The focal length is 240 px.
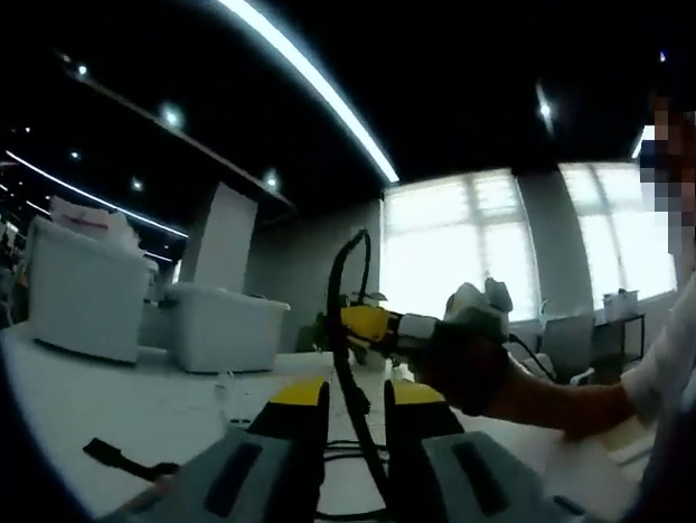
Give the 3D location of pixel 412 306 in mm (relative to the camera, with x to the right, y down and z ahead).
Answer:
(710, 495, 2512)

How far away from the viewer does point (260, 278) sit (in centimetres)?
398.8

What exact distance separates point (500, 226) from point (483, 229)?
206 mm

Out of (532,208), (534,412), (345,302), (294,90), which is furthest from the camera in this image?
(532,208)

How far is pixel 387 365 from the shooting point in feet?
2.995

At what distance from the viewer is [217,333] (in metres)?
0.568

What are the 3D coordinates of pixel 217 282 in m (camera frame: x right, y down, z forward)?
(-1.612, 0.253, 2.589)

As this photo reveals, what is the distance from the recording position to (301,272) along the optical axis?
3498 mm

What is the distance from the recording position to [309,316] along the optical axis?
10.367 feet

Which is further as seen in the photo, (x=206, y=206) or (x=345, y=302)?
(x=206, y=206)

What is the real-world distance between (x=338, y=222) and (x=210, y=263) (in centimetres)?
187.0

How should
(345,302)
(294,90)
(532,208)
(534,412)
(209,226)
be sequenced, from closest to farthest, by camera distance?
(534,412) < (345,302) < (294,90) < (532,208) < (209,226)

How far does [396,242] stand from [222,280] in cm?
223.6

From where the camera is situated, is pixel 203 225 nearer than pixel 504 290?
No

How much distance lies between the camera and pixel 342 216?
3.418 meters

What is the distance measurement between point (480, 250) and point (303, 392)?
263.8 centimetres

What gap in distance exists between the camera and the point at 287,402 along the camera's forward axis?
8.0cm

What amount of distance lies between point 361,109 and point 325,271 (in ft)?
7.013

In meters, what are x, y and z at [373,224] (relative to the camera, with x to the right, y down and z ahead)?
(0.331, -0.489, 3.083)

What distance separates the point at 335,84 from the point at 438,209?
73.59 inches

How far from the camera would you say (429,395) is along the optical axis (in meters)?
0.082

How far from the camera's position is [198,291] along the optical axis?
52.3cm

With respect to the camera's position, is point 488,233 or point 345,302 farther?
point 488,233
